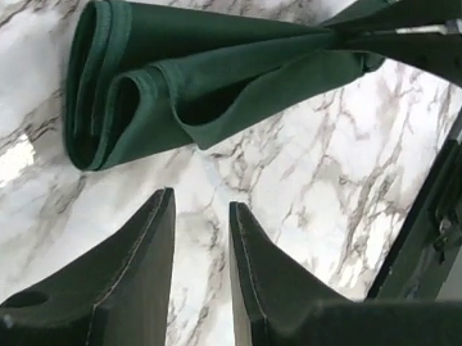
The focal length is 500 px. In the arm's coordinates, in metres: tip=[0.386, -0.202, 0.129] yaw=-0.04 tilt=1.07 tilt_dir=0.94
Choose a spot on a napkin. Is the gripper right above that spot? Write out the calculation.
Napkin: at (162, 78)
Where the gripper would land: (35, 182)
Error right in the image ≈ 0.036 m
Error up in the image ≈ 0.045 m
Image right, in the arm's axes = (cos(yaw), sin(yaw)) = (cos(-0.04), sin(-0.04)) = (0.999, -0.040)
Image up, in the arm's axes = (-sin(yaw), cos(yaw)) = (0.040, 0.999)
Move = error right * image right + error up * image up = 0.036 * (0.999, -0.040) + 0.045 * (0.040, 0.999) = (0.038, 0.044) m
New position = tip + move = (0.386, -0.202) + (0.038, 0.044) = (0.424, -0.158) m
Length of the move = sqrt(0.038^2 + 0.044^2) = 0.058 m
Lined up (within 0.02 m)? 0.058 >= 0.02, so no
